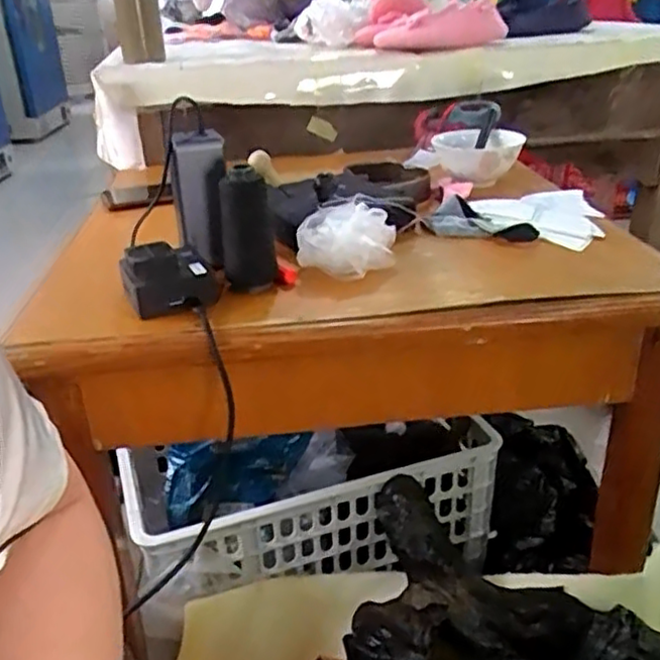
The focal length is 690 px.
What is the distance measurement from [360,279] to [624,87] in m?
0.709

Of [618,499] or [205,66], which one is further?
[205,66]

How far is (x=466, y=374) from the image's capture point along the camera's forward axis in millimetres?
612

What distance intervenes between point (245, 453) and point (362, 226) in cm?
38.0

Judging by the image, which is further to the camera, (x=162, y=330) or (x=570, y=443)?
(x=570, y=443)

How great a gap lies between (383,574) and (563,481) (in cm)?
33.1

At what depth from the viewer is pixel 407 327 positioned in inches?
23.27

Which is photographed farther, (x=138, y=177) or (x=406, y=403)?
(x=138, y=177)

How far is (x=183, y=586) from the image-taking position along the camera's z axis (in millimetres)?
789

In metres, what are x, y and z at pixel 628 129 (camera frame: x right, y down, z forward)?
(0.503, -0.338, 1.170)

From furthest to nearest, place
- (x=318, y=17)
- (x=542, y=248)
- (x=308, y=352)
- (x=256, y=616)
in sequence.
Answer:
(x=318, y=17) → (x=256, y=616) → (x=542, y=248) → (x=308, y=352)

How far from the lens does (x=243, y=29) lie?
168.5 centimetres

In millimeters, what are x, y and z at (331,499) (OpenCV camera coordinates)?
(2, 207, 847)

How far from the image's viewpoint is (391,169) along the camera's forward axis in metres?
0.943

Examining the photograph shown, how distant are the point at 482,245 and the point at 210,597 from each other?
0.508 meters

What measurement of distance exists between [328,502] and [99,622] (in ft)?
1.778

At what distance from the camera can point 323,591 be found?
0.877 meters

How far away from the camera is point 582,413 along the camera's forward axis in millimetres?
1157

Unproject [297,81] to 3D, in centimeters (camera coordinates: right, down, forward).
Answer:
(-5.1, -38.4, 107.1)

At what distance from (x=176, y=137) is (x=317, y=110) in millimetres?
567

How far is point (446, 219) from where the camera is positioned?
29.99 inches

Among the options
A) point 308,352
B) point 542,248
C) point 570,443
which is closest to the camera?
point 308,352

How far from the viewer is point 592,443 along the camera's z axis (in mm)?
1191
